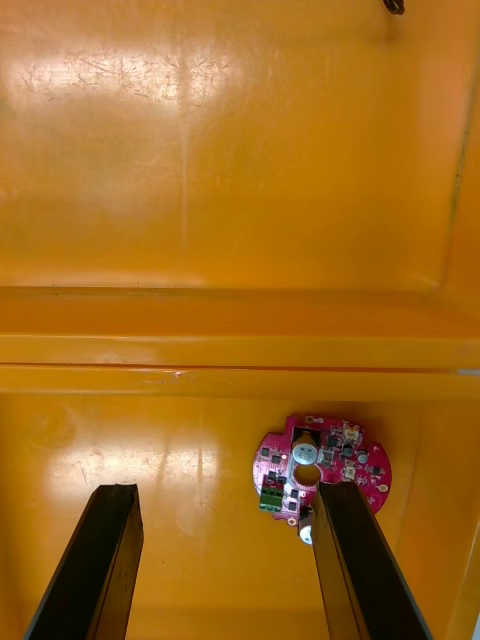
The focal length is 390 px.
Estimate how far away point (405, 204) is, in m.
0.22
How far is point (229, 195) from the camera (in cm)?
22.0
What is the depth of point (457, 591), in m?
0.22
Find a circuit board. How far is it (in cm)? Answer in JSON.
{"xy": [287, 472], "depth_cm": 26.6}
